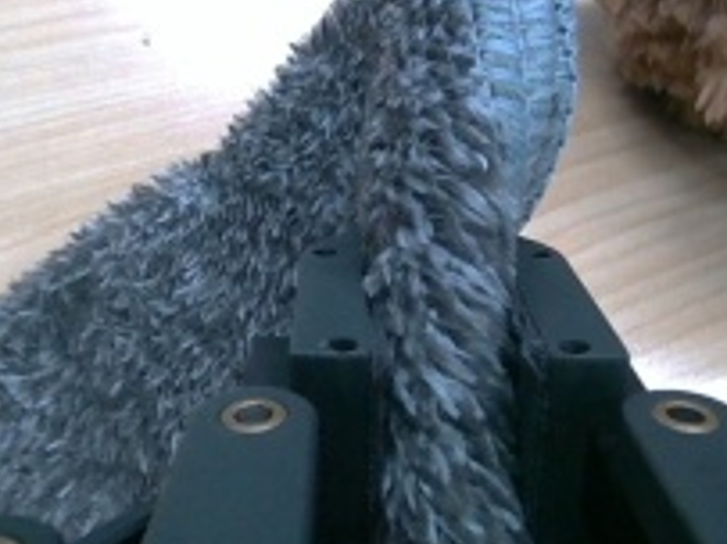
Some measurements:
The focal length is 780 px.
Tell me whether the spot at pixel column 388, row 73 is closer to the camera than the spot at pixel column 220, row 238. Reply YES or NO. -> YES
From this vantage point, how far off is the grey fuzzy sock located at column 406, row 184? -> 100 millimeters
